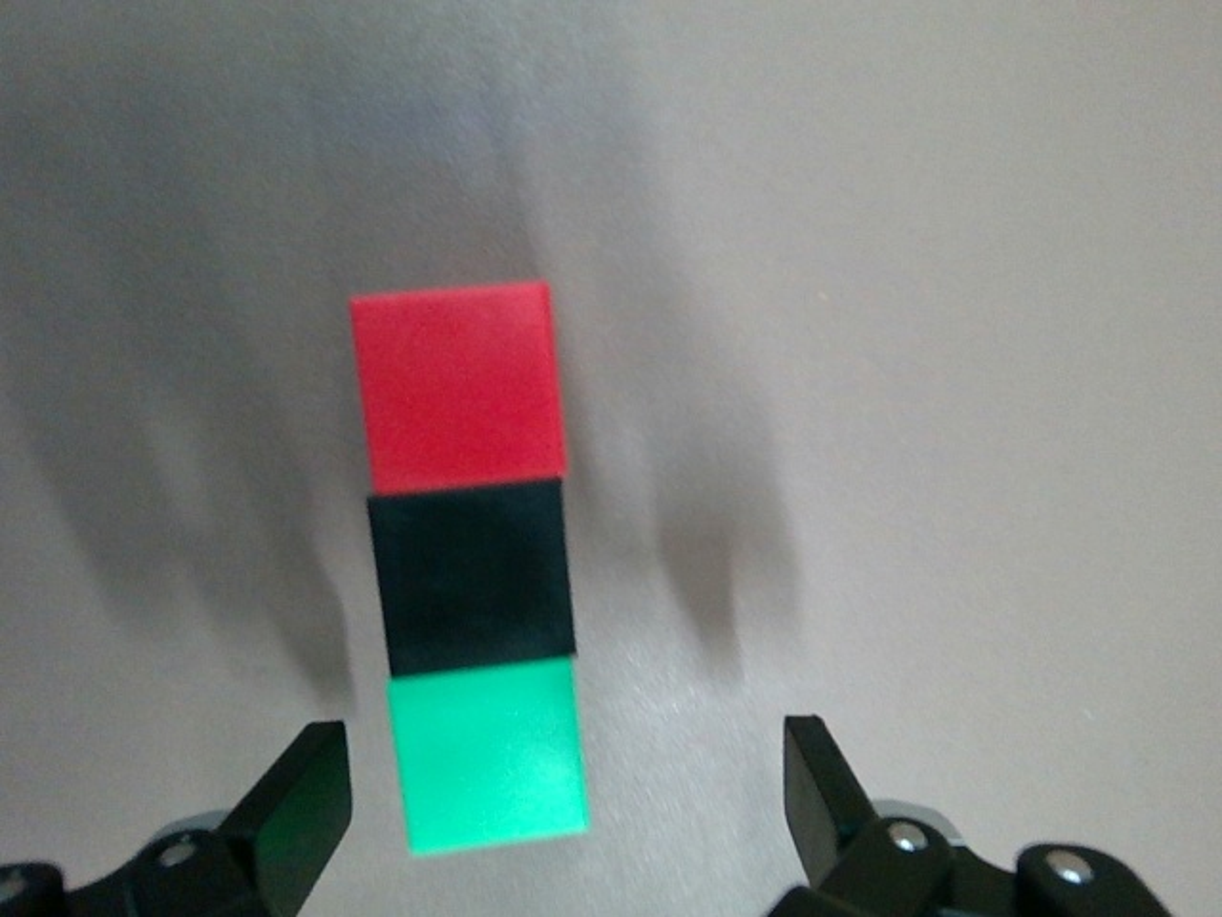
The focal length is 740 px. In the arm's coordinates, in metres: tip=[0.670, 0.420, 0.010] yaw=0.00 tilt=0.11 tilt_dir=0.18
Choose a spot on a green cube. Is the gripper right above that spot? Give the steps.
Green cube: at (485, 755)
Where the gripper would land: (567, 730)
Gap right in the image ≈ -0.016 m
Gap up in the image ≈ 0.008 m (measured in the arm's xy plane; from this camera angle, the point appears below the landing spot)
Image right, in the arm's axes = (cos(yaw), sin(yaw)) = (cos(0.00), sin(0.00)) = (1.000, 0.000)
Image up, in the arm's axes = (-sin(yaw), cos(yaw)) = (0.000, 1.000)
Move = gap right · image right + gap up · image up = -0.016 · (1.000, 0.000) + 0.008 · (0.000, 1.000) = (-0.016, 0.008) m
Goal = tip + move = (0.670, 0.420) + (-0.016, 0.008) = (0.654, 0.428) m
Length of the move = √((-0.016)² + 0.008²) = 0.018 m
Lined up (within 0.02 m)? 0.018 < 0.02, so yes
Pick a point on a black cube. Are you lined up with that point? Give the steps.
Black cube: at (470, 574)
Where the gripper would land: (567, 730)
Gap right in the image ≈ -0.018 m
Gap up in the image ≈ 0.042 m
Image right, in the arm's axes = (cos(yaw), sin(yaw)) = (cos(0.00), sin(0.00)) = (1.000, 0.000)
Image up, in the arm's axes = (-sin(yaw), cos(yaw)) = (0.000, 1.000)
Move = gap right · image right + gap up · image up = -0.018 · (1.000, 0.000) + 0.042 · (0.000, 1.000) = (-0.018, 0.042) m
Goal = tip + move = (0.670, 0.420) + (-0.018, 0.042) = (0.652, 0.462) m
Length of the move = √((-0.018)² + 0.042²) = 0.046 m
Lined up (within 0.02 m)? 0.046 ≥ 0.02, so no
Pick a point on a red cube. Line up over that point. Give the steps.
Red cube: at (459, 383)
Where the gripper would land: (567, 730)
Gap right in the image ≈ -0.018 m
Gap up in the image ≈ 0.077 m
Image right, in the arm's axes = (cos(yaw), sin(yaw)) = (cos(0.00), sin(0.00)) = (1.000, 0.000)
Image up, in the arm's axes = (-sin(yaw), cos(yaw)) = (0.000, 1.000)
Move = gap right · image right + gap up · image up = -0.018 · (1.000, 0.000) + 0.077 · (0.000, 1.000) = (-0.018, 0.077) m
Goal = tip + move = (0.670, 0.420) + (-0.018, 0.077) = (0.652, 0.497) m
Length of the move = √((-0.018)² + 0.077²) = 0.079 m
Lined up already (within 0.02 m)? 0.079 ≥ 0.02, so no
